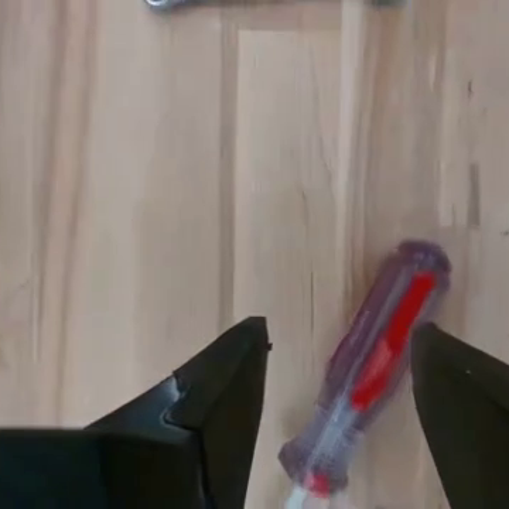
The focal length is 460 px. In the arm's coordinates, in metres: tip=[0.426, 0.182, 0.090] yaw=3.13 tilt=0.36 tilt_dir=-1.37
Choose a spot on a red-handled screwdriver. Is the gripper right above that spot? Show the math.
Red-handled screwdriver: at (366, 359)
Going straight down, the gripper lands at: (338, 295)
Error right in the picture ≈ 0.011 m
Error up in the picture ≈ -0.024 m
Picture right, in the arm's axes = (cos(yaw), sin(yaw)) = (cos(3.13), sin(3.13)) = (-1.000, 0.012)
Picture up, in the arm's axes = (-sin(yaw), cos(yaw)) = (-0.012, -1.000)
Move = error right · picture right + error up · picture up = 0.011 · (-1.000, 0.012) + (-0.024) · (-0.012, -1.000) = (-0.011, 0.024) m
Goal = tip + move = (0.426, 0.182) + (-0.011, 0.024) = (0.415, 0.206) m
Distance to move = √((-0.011)² + 0.024²) = 0.026 m
Lined up (within 0.02 m)? 0.026 ≥ 0.02, so no
